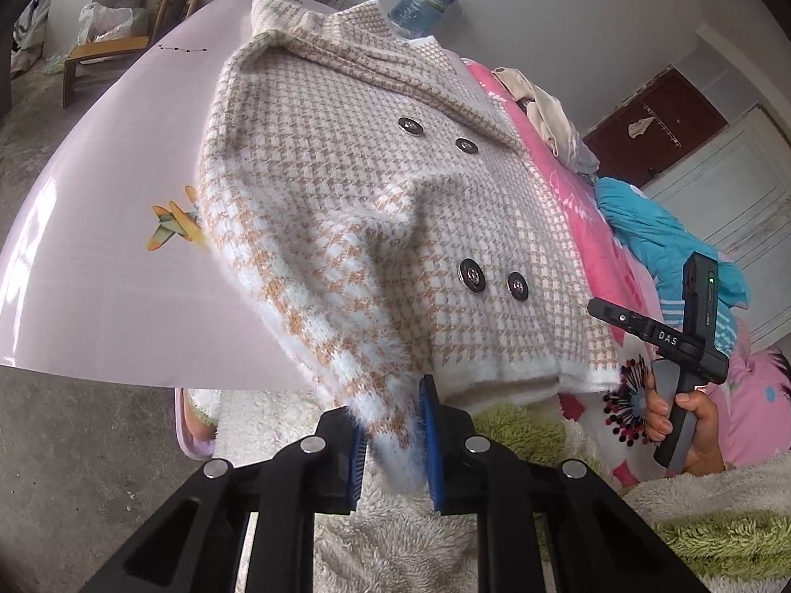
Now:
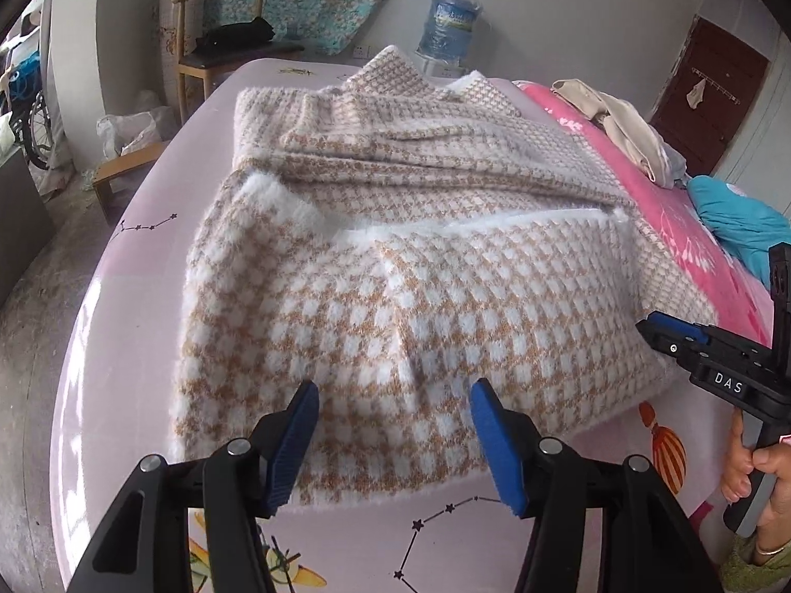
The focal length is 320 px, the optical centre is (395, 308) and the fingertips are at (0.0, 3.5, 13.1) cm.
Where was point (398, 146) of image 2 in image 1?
[364, 56]
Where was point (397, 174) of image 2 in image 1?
[358, 70]
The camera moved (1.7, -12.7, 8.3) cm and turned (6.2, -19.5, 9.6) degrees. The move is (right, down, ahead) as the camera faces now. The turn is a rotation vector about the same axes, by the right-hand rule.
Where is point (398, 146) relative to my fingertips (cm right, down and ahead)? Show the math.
In image 1: (364, 56)
Lens distortion: too large to triangulate
Estimated depth ≈ 22.8 cm
Right of the camera ≈ 0.3 cm
Down from the camera ≈ -12.7 cm
From the fingertips = (right, down, depth) − fingertips = (0.3, -12.7, 22.8) − (0.0, 3.5, 13.1) = (0.3, -16.2, 9.7) cm
Between the fingers? no
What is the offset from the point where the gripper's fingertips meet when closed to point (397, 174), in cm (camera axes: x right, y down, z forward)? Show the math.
In image 1: (358, 70)
Lens distortion: too large to triangulate
Estimated depth ≈ 22.7 cm
Right of the camera ≈ 0.2 cm
Down from the camera ≈ -10.1 cm
From the fingertips = (right, down, depth) − fingertips = (0.2, -10.1, 22.7) − (0.0, 3.5, 13.1) = (0.2, -13.6, 9.6) cm
Between the fingers? no
